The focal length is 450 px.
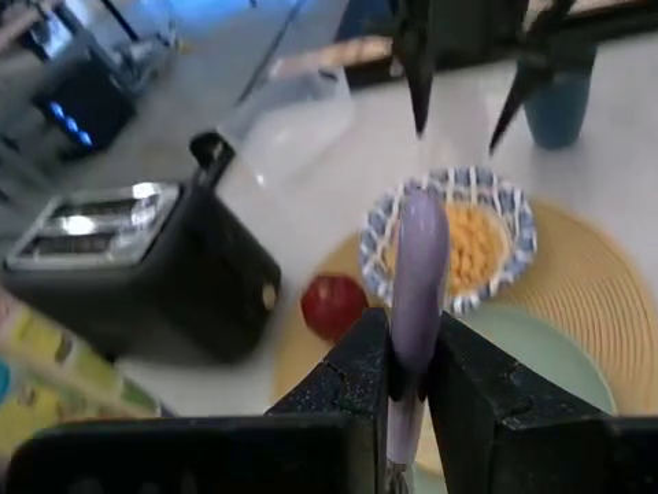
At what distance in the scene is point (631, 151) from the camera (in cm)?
47.0

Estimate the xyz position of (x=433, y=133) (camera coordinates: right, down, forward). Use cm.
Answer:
(15.0, -16.2, 62.6)

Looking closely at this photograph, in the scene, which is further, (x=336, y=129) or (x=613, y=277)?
(x=336, y=129)

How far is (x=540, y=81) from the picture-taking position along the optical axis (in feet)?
1.08

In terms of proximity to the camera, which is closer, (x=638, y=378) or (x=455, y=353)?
(x=455, y=353)

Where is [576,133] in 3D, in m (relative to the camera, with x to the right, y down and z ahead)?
(0.290, -0.133, 0.498)

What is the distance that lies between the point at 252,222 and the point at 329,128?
19.6 centimetres

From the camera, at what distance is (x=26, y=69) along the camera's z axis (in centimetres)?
295.6

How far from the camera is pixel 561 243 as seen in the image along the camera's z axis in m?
0.43

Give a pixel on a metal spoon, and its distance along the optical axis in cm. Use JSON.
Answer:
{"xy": [418, 261], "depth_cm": 7.7}

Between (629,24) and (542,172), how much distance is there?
29.0 cm

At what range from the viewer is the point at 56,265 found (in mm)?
429

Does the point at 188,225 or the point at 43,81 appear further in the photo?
the point at 43,81

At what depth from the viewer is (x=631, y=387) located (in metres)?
0.34

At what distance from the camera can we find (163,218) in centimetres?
41.4

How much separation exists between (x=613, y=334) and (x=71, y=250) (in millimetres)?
497

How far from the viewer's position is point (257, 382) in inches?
19.27

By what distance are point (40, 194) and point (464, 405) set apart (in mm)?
3592
